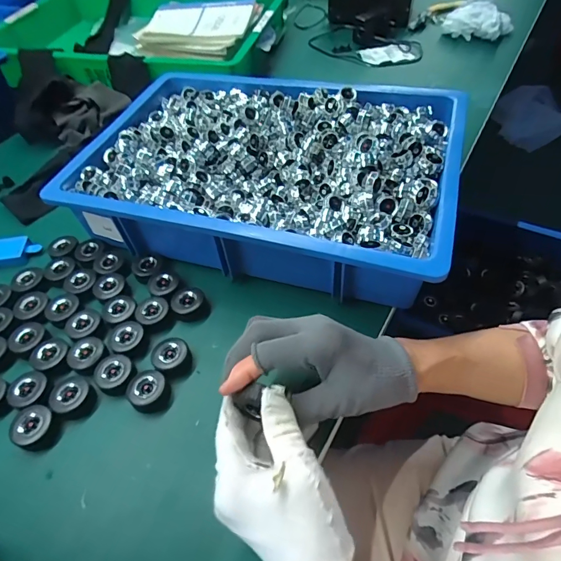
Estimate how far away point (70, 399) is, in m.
0.391
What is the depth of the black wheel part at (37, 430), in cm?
38.1
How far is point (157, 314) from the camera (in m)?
0.448
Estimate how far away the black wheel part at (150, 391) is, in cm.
39.9
